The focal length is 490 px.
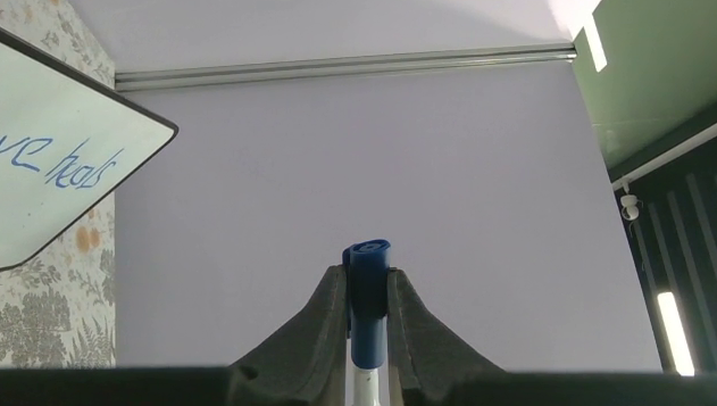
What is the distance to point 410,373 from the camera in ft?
0.235

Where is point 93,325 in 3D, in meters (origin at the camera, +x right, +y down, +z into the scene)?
(-0.378, 0.176, 0.704)

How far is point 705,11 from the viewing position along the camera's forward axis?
1.587 m

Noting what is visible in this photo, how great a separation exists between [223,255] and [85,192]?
0.451 meters

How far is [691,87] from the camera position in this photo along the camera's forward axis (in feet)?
6.582

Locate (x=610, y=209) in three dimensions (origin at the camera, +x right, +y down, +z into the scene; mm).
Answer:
(513, 14, 969)

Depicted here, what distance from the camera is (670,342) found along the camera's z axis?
2.479 m

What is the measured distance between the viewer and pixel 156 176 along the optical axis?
920 millimetres

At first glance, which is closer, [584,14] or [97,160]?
[97,160]

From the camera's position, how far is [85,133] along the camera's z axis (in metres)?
0.362

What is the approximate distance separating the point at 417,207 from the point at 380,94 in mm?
248

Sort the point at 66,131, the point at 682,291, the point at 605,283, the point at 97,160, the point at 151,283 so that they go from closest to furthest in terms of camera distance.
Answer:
the point at 66,131, the point at 97,160, the point at 151,283, the point at 605,283, the point at 682,291

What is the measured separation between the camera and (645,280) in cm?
262.9

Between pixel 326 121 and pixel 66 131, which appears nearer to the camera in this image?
pixel 66 131

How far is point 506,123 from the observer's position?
1007 millimetres

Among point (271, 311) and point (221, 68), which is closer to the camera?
point (271, 311)

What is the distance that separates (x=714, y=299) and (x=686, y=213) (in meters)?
0.428

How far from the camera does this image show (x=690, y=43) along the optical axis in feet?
5.693

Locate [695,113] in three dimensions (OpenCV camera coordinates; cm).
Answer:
(157.1, -41.8, 220.3)

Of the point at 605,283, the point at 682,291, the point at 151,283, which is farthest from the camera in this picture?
the point at 682,291

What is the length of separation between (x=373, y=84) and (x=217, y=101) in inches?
12.30

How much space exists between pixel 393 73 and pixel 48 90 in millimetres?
802

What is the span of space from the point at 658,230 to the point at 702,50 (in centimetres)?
106.5
